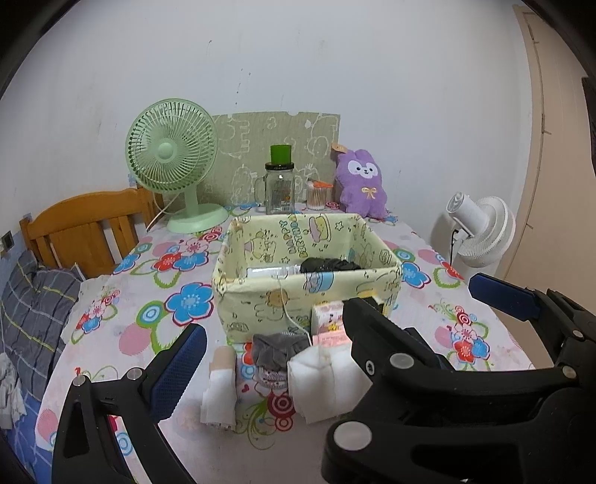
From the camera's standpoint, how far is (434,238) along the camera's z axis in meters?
0.855

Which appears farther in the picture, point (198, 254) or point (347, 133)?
point (347, 133)

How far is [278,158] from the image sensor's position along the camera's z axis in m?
0.507

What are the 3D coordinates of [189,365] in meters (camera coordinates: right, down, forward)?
(-0.050, 0.047, 0.087)

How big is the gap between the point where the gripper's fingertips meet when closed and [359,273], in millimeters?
105

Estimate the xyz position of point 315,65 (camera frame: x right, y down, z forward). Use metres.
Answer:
(0.043, -0.560, 0.481)

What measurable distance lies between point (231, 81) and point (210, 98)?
0.254 ft

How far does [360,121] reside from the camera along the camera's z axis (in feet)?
1.939

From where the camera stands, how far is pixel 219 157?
599mm

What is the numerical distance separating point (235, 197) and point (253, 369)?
0.563m

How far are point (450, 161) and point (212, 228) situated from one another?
33.79 inches

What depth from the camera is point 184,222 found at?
0.517 meters

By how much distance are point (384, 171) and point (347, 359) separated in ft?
2.233

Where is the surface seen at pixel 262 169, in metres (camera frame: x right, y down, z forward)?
(-0.113, -0.270, 0.641)

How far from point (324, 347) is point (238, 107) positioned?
25.40 inches

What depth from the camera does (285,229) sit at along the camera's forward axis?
33.8cm

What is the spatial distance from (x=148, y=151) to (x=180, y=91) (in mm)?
290

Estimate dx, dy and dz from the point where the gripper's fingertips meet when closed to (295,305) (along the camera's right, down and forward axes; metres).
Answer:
(-0.005, 0.010, 0.092)

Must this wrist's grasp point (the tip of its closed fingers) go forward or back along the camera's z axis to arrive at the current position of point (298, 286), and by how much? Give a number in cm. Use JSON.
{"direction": "forward", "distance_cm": 7.8}

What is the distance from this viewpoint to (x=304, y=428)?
0.562ft

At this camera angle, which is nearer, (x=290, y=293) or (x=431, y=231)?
(x=290, y=293)

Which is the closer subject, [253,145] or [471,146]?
[253,145]

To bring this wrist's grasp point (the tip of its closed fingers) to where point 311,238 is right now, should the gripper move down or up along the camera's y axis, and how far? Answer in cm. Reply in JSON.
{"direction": "up", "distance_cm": 6.8}

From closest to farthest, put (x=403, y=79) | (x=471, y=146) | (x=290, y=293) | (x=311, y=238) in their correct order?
(x=290, y=293) → (x=311, y=238) → (x=403, y=79) → (x=471, y=146)

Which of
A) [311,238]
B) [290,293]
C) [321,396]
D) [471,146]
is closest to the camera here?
[321,396]

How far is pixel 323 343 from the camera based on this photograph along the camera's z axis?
0.193m

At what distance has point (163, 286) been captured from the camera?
0.337 metres
